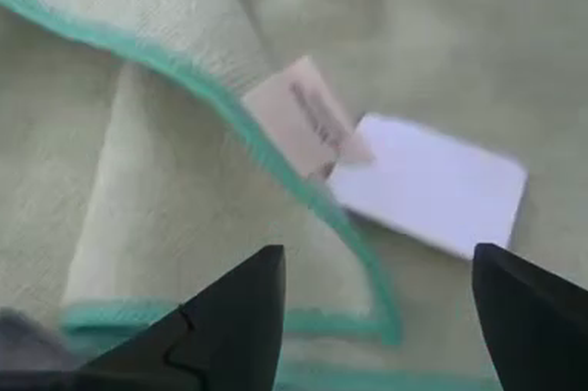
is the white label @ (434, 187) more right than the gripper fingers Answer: yes
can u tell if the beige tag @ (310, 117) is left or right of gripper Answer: I'd say left.
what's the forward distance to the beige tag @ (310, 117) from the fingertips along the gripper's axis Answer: Around 53 mm to go.
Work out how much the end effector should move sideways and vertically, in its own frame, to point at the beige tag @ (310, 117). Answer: The gripper should go 18 mm to the left and 22 mm up.
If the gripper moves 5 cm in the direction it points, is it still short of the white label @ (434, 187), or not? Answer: no
